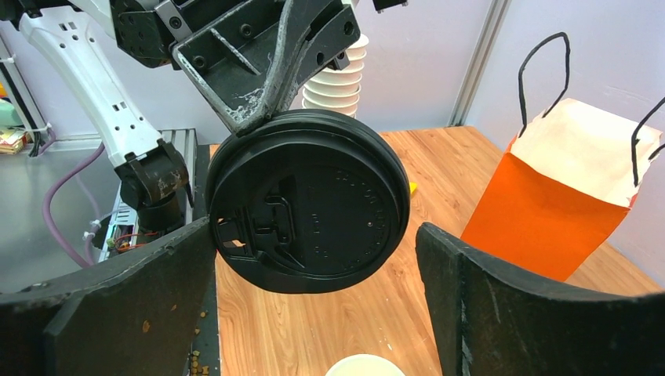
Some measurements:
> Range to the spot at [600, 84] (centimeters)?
62.4 centimeters
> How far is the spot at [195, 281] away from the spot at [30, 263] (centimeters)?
52.4 centimeters
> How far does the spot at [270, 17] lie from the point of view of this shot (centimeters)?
18.2 centimeters
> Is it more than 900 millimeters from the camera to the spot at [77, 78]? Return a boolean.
false
